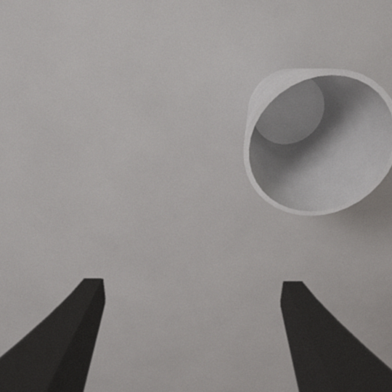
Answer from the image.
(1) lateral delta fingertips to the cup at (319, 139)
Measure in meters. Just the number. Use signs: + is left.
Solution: -0.092
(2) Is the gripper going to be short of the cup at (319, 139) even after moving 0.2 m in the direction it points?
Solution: No.
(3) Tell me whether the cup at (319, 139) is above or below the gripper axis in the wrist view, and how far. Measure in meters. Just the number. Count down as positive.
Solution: -0.005
